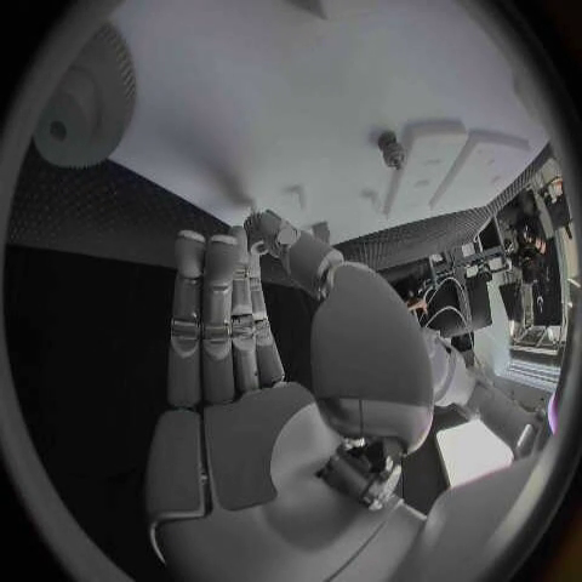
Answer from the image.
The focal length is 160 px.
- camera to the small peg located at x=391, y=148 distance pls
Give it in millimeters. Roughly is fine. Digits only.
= 75
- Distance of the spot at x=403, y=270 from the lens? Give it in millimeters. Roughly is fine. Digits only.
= 1140
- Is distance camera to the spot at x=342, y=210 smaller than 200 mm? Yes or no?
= yes
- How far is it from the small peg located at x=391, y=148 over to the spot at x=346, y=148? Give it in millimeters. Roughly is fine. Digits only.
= 30
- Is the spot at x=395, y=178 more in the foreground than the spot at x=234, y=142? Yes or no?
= no
